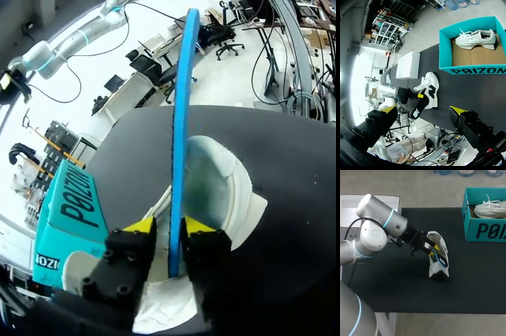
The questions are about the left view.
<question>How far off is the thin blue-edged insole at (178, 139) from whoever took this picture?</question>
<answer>8 centimeters</answer>
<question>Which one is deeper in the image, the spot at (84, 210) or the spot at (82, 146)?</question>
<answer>the spot at (82, 146)</answer>
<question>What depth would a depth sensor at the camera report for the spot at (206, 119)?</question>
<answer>31 centimeters</answer>
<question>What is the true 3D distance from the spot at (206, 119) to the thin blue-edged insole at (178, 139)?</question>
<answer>26 centimeters</answer>
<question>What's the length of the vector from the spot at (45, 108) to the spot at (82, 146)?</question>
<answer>114 centimeters</answer>
